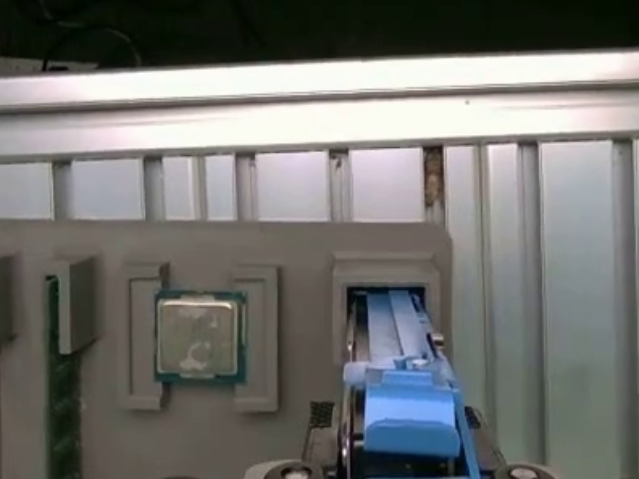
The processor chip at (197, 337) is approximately 0.04 m in width.
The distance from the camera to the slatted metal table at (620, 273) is 0.27 m.
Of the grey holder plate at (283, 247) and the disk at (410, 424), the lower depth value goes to the disk.
